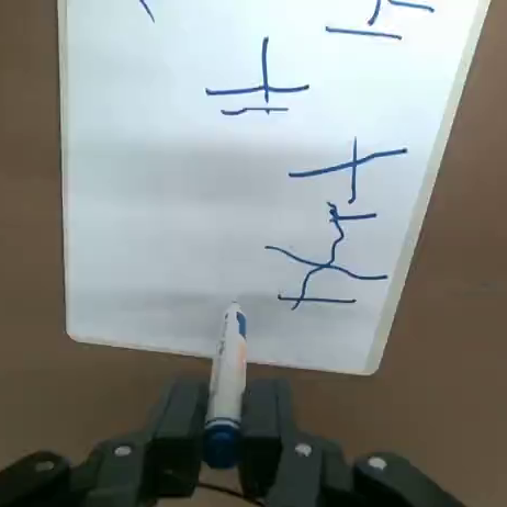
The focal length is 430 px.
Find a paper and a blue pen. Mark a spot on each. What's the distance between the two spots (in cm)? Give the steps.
Paper: at (255, 143), depth ≈ 24.5 cm
Blue pen: at (227, 438), depth ≈ 12.2 cm
Difference in the image plane ≈ 12.2 cm
Depth difference = 24.5 − 12.2 = 12.3 cm
Straight-line distance = √(difference in the image plane² + depth difference²) = √(12.2² + 12.3²) = 17.3 cm
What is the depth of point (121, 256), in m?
0.272
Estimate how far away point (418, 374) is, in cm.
30.9
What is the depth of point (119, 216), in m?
0.262
